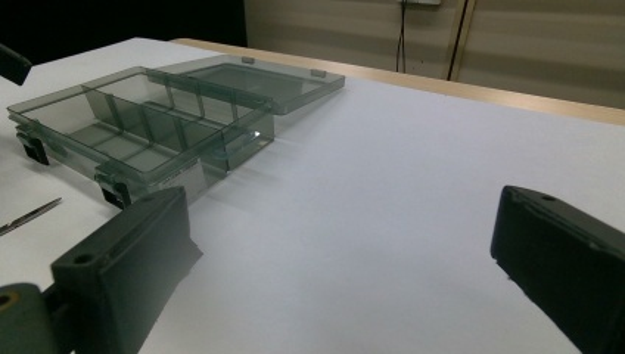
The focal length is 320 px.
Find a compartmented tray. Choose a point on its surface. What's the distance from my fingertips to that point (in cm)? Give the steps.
Where the fingertips would meet: pixel (337, 195), depth ≈ 11.2 cm
Compartmented tray: pixel (152, 129), depth ≈ 28.6 cm
Ahead = object depth - fingertip depth = 28.6 - 11.2 = 17.4 cm
Right of the fingertips ≈ -15.2 cm
Down from the fingertips ≈ -4.9 cm
Straight-line distance = √(ahead² + right² + down²) = √(17.4² + (-15.2)² + (-4.9)²) = 23.6 cm
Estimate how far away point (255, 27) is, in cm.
168.8
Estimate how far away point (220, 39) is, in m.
1.314
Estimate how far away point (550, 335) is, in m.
0.150
